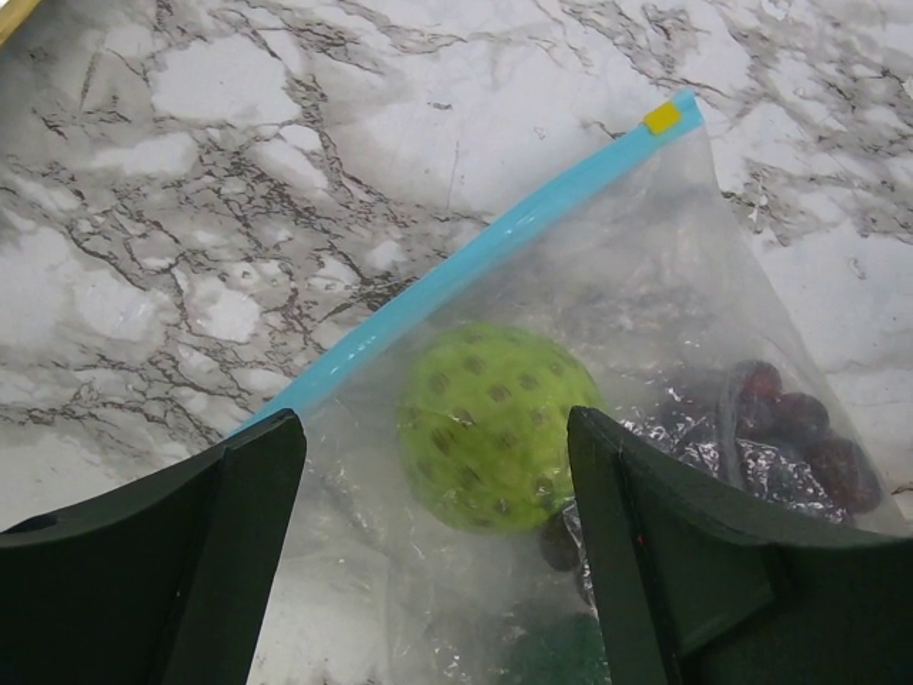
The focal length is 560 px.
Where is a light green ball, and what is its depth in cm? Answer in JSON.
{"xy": [492, 391], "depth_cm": 17.1}
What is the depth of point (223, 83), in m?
0.233
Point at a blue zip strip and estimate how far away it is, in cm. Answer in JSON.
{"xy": [585, 179], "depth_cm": 21.9}
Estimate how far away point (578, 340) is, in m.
0.252
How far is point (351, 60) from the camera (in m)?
0.243
